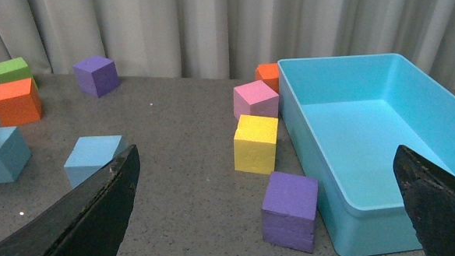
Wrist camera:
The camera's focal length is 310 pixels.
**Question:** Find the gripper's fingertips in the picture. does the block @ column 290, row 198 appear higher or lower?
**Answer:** lower

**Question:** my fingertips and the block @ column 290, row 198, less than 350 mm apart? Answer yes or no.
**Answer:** yes

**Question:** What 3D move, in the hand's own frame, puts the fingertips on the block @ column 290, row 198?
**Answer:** right by 55 mm, down by 217 mm, forward by 161 mm

